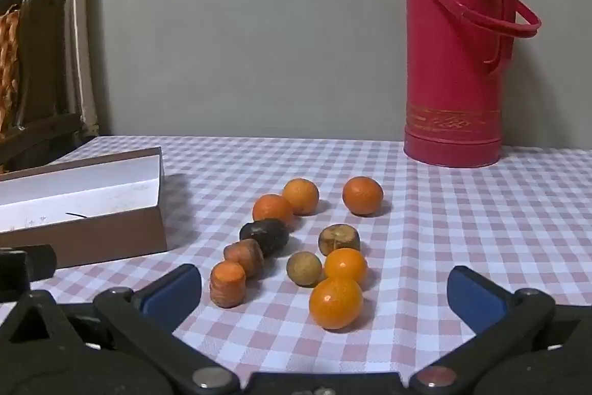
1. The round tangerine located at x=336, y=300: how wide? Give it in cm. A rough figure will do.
3 cm
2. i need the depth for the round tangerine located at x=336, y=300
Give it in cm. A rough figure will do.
23 cm
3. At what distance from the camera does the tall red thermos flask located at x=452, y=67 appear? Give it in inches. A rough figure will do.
19 in
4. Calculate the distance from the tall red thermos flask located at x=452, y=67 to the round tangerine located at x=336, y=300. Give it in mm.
372 mm
